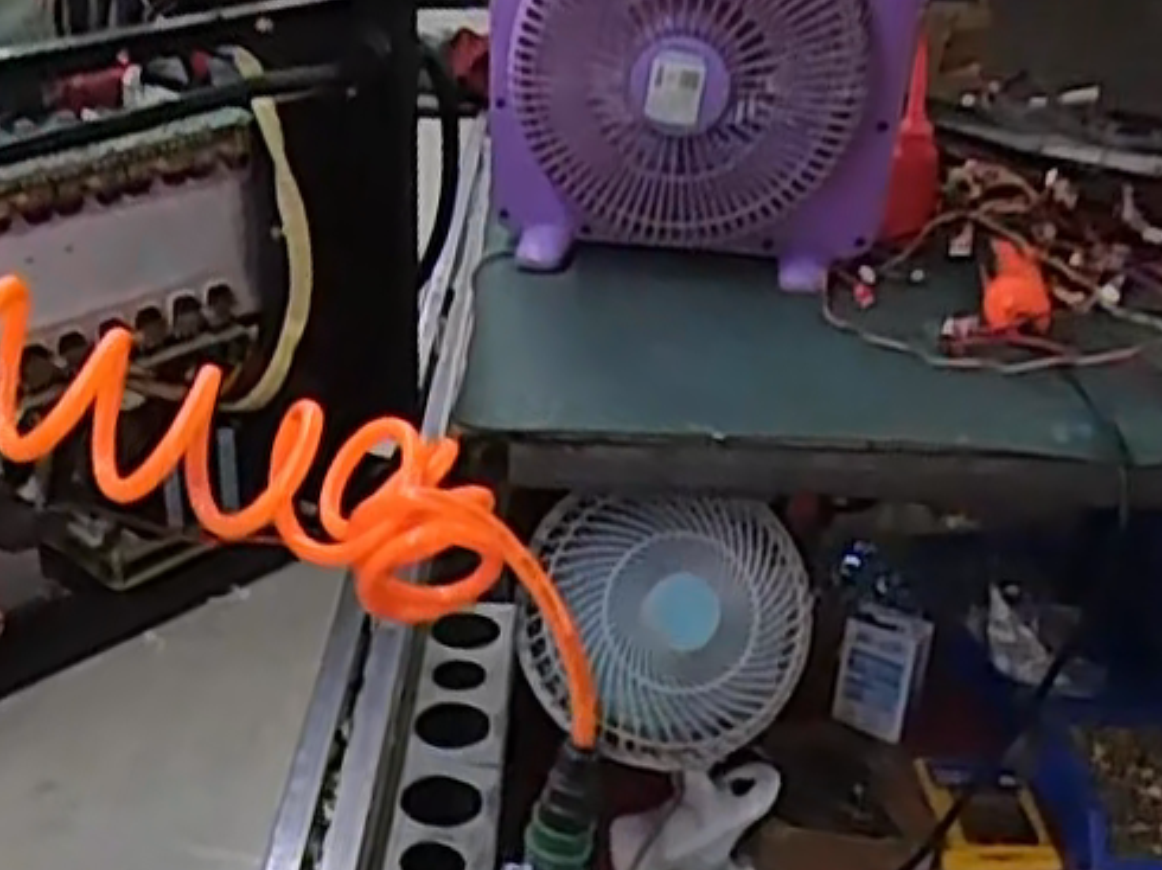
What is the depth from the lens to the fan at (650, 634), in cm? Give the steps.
Edges: (516, 632), (813, 630)
Physical span across the view ≈ 21.9 cm
Apparent span = √((813 − 516)² + (632 − 630)²) = 297 px
Focal length ≈ 1480 px
Distance from the camera = focal length × physical span ÷ apparent span = 1480 × 21.9 ÷ 297 = 109.1 cm
